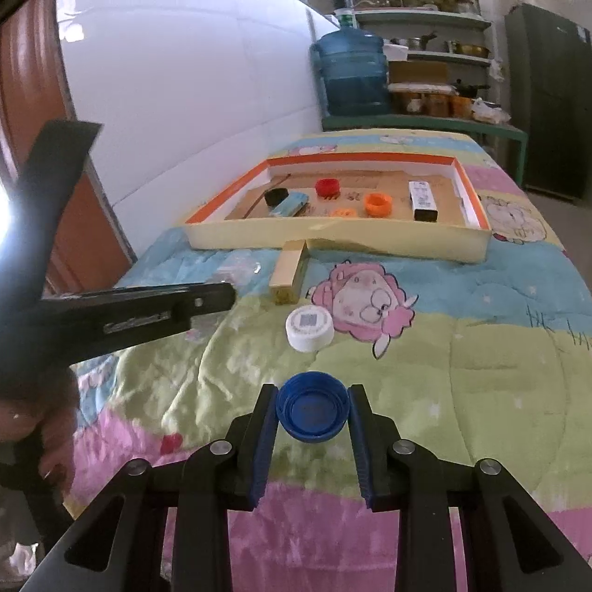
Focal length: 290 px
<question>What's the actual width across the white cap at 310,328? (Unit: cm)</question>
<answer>2.9 centimeters</answer>
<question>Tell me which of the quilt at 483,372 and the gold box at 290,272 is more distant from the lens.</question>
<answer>the gold box</answer>
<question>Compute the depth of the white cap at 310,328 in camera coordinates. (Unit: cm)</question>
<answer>17.3 centimeters</answer>
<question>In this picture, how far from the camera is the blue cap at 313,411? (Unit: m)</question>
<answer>0.111 meters</answer>
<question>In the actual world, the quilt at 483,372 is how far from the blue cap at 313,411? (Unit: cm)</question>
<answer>10.4 centimeters</answer>
